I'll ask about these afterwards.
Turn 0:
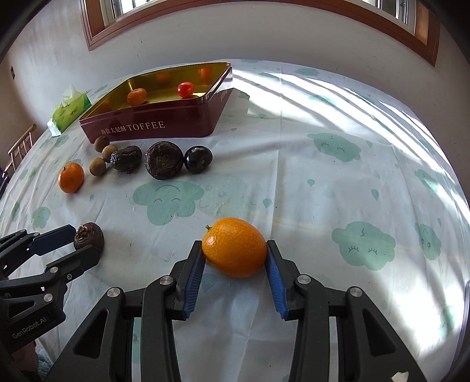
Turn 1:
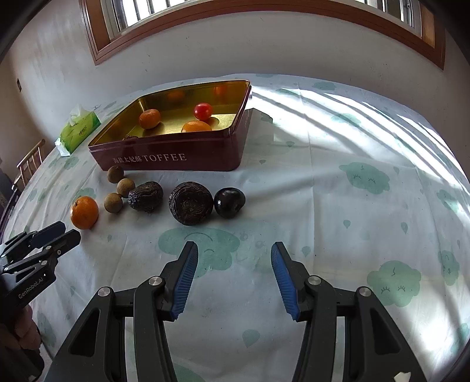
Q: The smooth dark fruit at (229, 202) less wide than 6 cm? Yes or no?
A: Yes
